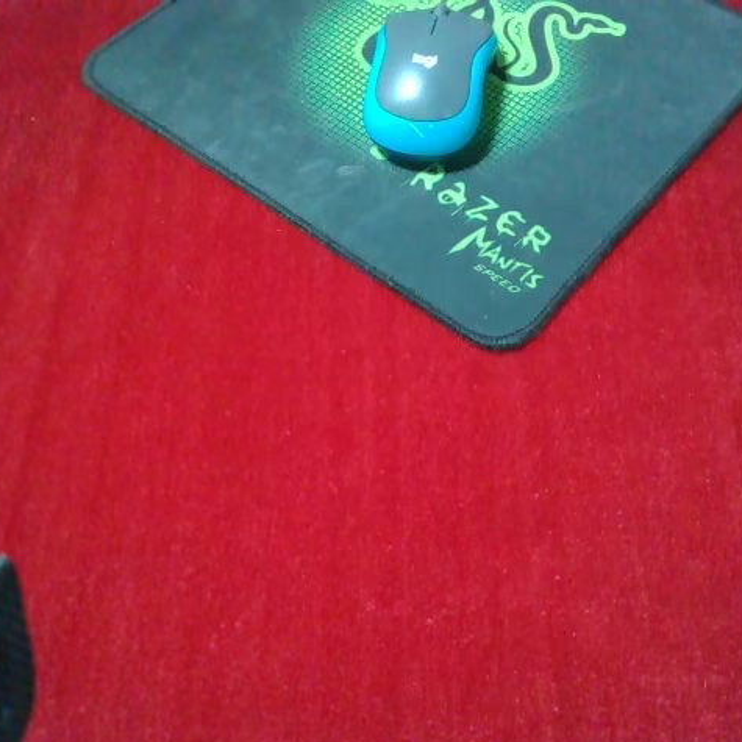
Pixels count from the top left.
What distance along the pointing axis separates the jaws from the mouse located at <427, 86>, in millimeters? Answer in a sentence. Counting only the direction the gripper points, the mouse located at <427, 86> is ahead of the jaw tips by 341 mm.
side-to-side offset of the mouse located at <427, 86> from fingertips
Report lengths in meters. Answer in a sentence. Compared with the fingertips, the mouse located at <427, 86> sits off to the side by 0.017 m to the right.
